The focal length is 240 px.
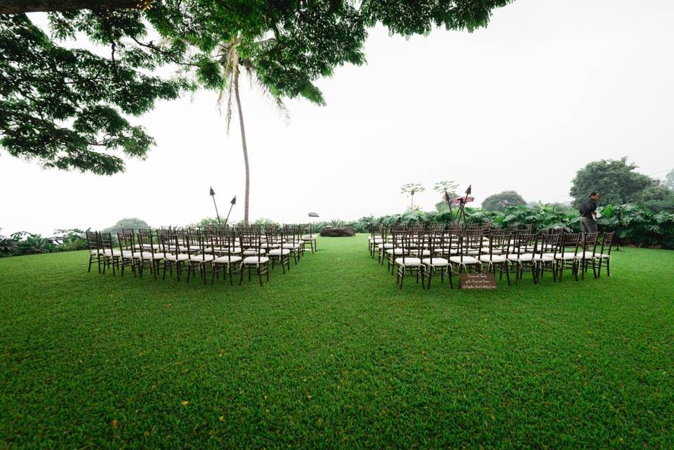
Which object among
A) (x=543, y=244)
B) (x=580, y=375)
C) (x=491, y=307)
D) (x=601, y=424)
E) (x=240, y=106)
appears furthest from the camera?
(x=240, y=106)

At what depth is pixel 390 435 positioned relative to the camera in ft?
5.40

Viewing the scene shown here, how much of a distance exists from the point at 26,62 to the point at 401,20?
1011 centimetres

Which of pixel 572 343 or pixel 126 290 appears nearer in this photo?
pixel 572 343

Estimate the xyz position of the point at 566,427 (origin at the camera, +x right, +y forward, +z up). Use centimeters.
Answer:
(162, 168, -144)

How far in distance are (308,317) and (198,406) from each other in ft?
5.53

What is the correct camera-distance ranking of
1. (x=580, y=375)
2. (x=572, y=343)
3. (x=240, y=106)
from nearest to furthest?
1. (x=580, y=375)
2. (x=572, y=343)
3. (x=240, y=106)

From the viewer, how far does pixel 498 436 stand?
1626 millimetres

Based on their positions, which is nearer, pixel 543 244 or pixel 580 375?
pixel 580 375

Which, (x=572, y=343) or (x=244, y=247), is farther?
(x=244, y=247)

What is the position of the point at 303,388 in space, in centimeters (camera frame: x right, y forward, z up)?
(-29, 207, -143)

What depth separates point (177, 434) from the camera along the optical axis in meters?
1.67

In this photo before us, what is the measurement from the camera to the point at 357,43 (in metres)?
5.70

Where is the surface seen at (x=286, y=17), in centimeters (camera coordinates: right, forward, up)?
(-102, 472, 413)

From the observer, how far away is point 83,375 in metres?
2.22

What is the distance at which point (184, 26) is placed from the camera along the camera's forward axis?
18.2 feet

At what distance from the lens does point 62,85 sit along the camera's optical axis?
712cm

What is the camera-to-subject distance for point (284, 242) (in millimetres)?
7598

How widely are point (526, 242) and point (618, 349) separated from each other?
8.66ft

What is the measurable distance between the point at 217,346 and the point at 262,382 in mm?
893

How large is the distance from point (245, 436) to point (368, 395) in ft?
3.16

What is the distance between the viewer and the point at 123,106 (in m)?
7.61

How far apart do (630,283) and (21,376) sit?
29.5 feet
